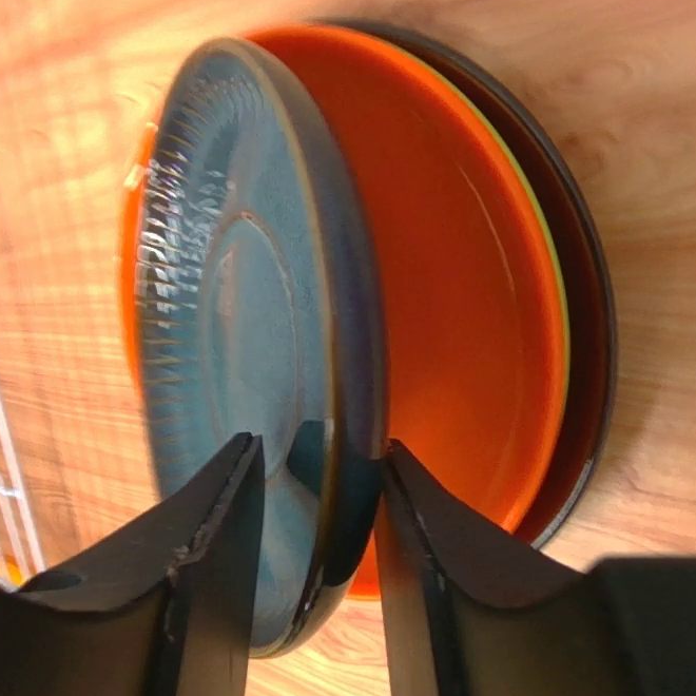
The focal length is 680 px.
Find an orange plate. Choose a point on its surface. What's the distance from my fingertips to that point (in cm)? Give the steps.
Where the fingertips would meet: pixel (312, 446), depth ≈ 14.9 cm
Orange plate: pixel (471, 300), depth ≈ 16.1 cm
Ahead = object depth - fingertip depth = 16.1 - 14.9 = 1.2 cm
Right of the fingertips ≈ 3.8 cm
Down from the fingertips ≈ -3.3 cm
Distance = √(ahead² + right² + down²) = √(1.2² + 3.8² + (-3.3)²) = 5.2 cm
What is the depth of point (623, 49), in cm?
14.3
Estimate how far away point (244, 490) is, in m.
0.123
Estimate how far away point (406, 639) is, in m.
0.102
